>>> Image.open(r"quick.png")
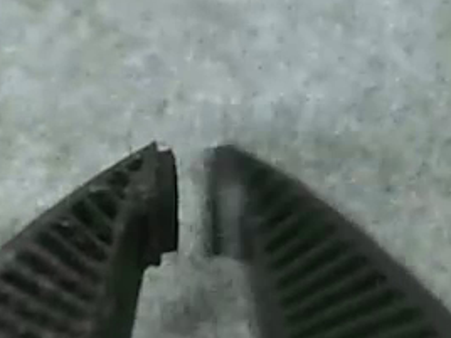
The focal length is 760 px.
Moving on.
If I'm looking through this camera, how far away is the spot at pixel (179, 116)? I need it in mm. 142 mm.
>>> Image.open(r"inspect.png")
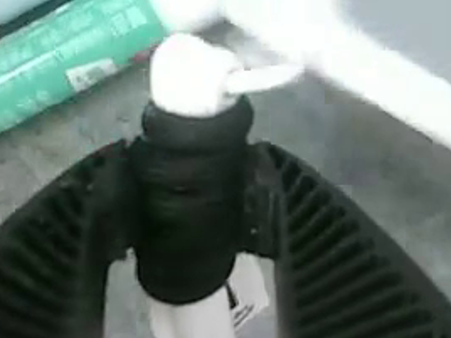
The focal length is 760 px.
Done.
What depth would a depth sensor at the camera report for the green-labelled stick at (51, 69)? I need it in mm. 165 mm.
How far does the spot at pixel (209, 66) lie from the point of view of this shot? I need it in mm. 127 mm.
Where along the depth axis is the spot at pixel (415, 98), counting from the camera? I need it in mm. 185 mm.
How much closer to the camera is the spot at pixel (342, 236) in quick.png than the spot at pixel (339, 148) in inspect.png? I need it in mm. 82 mm.
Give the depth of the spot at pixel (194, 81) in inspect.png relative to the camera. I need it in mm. 126 mm.
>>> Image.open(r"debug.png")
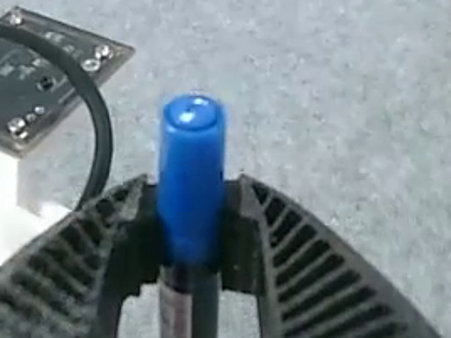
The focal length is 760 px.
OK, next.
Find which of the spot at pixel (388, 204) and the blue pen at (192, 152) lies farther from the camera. The spot at pixel (388, 204).
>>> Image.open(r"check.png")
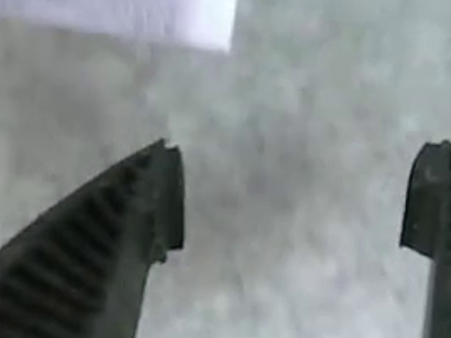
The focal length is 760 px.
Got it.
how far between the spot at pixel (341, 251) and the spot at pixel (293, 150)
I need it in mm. 34 mm.
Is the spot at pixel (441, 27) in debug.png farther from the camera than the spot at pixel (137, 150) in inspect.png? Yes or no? Yes.
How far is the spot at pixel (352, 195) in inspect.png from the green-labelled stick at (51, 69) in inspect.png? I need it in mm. 82 mm.
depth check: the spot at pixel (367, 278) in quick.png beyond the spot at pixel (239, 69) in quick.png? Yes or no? No.
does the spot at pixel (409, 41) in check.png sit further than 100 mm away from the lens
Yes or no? Yes.
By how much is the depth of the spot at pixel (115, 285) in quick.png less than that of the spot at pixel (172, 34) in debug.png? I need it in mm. 442 mm.
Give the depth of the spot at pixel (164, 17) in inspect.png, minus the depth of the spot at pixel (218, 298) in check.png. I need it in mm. -49 mm.
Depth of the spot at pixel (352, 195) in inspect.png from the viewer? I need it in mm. 197 mm.
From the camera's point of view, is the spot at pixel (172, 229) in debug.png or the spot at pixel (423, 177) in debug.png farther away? The spot at pixel (423, 177) in debug.png.
